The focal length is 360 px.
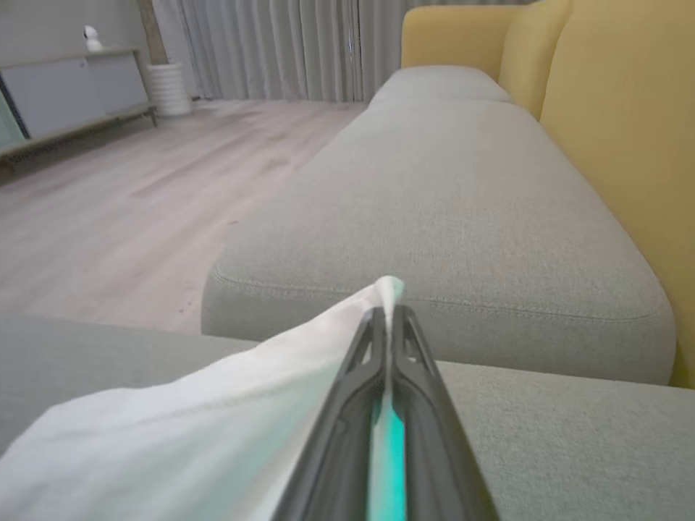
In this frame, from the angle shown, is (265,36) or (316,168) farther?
(265,36)

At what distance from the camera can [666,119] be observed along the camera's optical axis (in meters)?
0.455

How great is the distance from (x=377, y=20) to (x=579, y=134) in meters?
2.717

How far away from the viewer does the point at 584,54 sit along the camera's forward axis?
81.5 cm

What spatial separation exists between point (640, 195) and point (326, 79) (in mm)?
3214

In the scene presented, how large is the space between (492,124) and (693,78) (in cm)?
46.5

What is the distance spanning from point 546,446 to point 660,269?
1.265ft

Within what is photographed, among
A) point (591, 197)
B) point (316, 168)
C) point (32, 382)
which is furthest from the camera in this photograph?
point (316, 168)

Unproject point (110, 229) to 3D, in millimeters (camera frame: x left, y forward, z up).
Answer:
(834, 1350, 106)

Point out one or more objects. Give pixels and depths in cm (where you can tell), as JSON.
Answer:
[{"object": "white sleeve", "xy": [210, 435]}, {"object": "low cabinet", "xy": [8, 109], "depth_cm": 180.7}]

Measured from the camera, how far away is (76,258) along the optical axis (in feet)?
3.893

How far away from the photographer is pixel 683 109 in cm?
42.0

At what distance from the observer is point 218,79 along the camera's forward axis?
139.78 inches

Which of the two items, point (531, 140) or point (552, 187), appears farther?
point (531, 140)

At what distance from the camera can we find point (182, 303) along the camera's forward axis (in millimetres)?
958

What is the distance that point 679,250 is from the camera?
388mm

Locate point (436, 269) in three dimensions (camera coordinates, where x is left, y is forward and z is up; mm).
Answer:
(-97, 384, -10)

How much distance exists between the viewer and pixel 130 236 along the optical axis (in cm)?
129.2
